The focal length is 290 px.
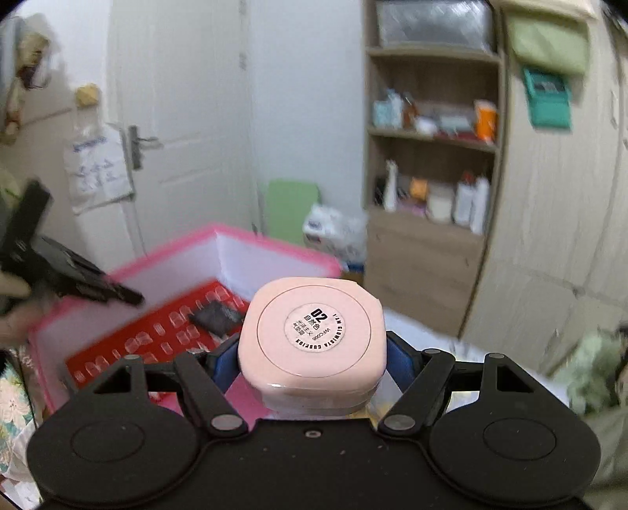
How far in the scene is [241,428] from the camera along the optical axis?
0.054 metres

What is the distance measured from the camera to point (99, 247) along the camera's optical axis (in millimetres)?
1027

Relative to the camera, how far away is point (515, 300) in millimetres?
842

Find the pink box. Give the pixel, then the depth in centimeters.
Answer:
[275,243], 35.1 centimeters

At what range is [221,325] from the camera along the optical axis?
337 mm

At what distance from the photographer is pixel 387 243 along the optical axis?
110.3 cm

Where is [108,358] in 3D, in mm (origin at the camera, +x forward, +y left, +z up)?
(259, 231, -99)

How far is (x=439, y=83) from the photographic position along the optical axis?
926mm

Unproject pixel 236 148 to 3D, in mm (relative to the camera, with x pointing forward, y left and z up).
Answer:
(1543, 442, 709)

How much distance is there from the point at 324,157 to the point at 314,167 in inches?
3.59

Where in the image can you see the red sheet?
(137,349)

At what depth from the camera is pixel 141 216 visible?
1.175 metres

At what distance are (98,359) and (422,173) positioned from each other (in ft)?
4.161

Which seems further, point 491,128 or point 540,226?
point 491,128

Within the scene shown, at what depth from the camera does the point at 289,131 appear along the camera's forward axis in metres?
1.512

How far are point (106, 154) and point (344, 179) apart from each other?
3.861 ft

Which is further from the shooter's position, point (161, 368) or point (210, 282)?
point (210, 282)

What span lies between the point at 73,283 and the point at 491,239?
104.0 centimetres
